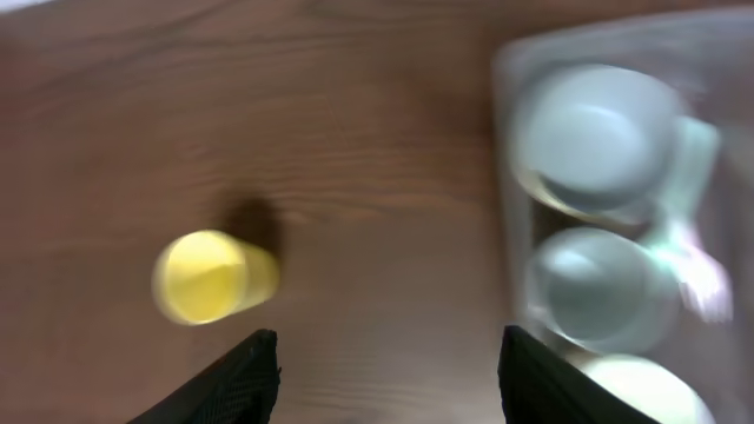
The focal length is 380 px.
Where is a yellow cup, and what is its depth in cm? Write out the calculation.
Pixel: (212, 275)
Opposite edges: (197, 231), (229, 315)
Size in pixels = sqrt((229 - 197)^2 + (315 - 231)^2) = 90 px
Actual size ≈ 7.7 cm
Distance = focal length * actual size / size in pixels = 380 * 7.7 / 90 = 32.5 cm
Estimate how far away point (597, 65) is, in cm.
27.8
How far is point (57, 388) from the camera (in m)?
0.427
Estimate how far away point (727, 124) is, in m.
0.326
